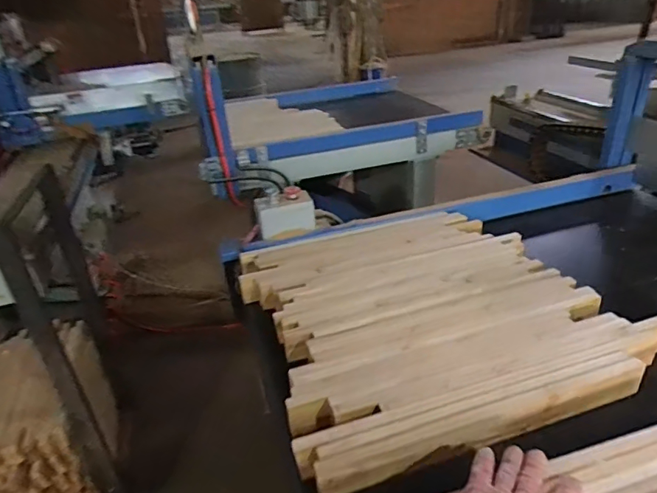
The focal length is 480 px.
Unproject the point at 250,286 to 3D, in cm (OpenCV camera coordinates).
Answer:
(-15.4, 7.9, 94.5)

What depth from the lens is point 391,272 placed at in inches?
37.63

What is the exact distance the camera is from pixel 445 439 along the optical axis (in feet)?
2.069

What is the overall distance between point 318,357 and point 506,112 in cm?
237.2

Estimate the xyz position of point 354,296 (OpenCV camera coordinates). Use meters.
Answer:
(0.048, 0.092, 0.887)

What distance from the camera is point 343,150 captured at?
6.139 feet

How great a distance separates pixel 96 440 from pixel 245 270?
2.841 ft

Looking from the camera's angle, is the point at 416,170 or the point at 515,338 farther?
the point at 416,170

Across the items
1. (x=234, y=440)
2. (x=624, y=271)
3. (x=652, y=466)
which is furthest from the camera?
(x=234, y=440)

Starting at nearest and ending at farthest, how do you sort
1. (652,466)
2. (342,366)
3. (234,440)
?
(652,466) → (342,366) → (234,440)

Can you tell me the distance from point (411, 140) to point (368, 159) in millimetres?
185

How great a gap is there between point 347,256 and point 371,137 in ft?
3.192

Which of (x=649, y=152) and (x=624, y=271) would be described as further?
(x=649, y=152)

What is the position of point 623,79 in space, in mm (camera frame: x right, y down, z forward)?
(756, -428, 1227)

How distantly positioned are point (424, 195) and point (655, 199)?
0.870 metres

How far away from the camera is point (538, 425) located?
671 millimetres

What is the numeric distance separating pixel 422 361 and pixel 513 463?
20.5 cm

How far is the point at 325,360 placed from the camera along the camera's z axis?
747 mm

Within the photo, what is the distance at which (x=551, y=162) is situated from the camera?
2.433m

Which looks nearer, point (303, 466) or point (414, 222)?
point (303, 466)

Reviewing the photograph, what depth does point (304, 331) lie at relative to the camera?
2.687ft

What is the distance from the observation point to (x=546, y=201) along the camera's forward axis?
1.242 metres

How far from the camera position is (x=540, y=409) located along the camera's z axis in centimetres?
66.5
